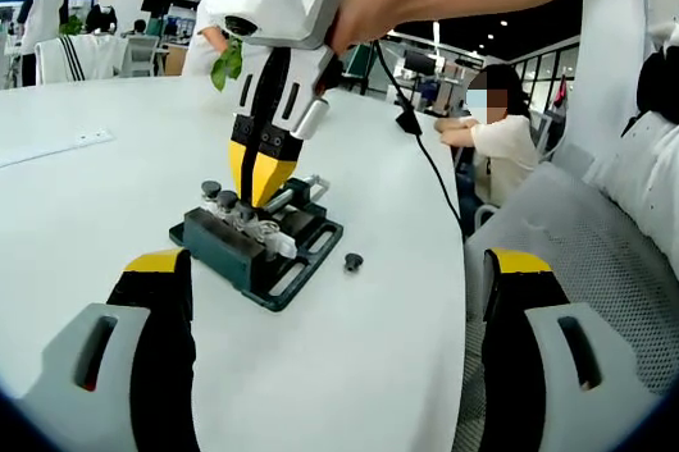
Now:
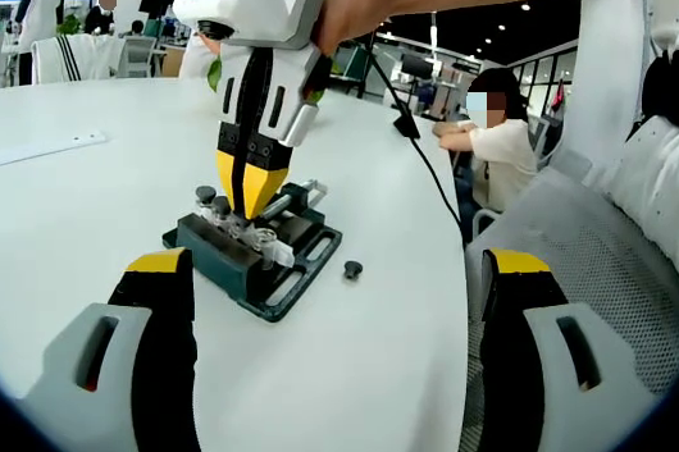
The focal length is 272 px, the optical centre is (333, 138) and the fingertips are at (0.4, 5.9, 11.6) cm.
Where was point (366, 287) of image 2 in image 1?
[367, 279]
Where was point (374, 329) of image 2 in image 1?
[374, 320]
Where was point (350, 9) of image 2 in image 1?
[362, 14]
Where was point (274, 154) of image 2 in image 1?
[285, 144]
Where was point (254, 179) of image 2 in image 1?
[264, 168]
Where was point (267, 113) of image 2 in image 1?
[281, 106]
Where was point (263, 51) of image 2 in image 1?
[281, 51]
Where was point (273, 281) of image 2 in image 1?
[276, 271]
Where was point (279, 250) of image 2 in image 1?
[282, 242]
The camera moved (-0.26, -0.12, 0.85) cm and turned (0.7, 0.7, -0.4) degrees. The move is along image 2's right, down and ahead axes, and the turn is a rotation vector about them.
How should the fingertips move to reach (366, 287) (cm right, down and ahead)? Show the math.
Same point in image 1: (367, 279)
Lens distortion: too large to triangulate
Depth: about 23.4 cm
Right of the camera: about 3.2 cm
Down from the camera: about 14.5 cm
From the fingertips = (right, down, depth) - fingertips = (3.2, 14.5, 23.4) - (0.4, 5.9, 11.6) = (2.8, 8.6, 11.8) cm
Is that point where the fingertips would close? no
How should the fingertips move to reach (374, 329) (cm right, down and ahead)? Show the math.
Same point in image 1: (374, 320)
Lens distortion: too large to triangulate
Depth: about 18.3 cm
Right of the camera: about 3.4 cm
Down from the camera: about 15.9 cm
From the fingertips = (right, down, depth) - fingertips = (3.4, 15.9, 18.3) - (0.4, 5.9, 11.6) = (3.0, 10.0, 6.7) cm
Is that point where the fingertips would close? no
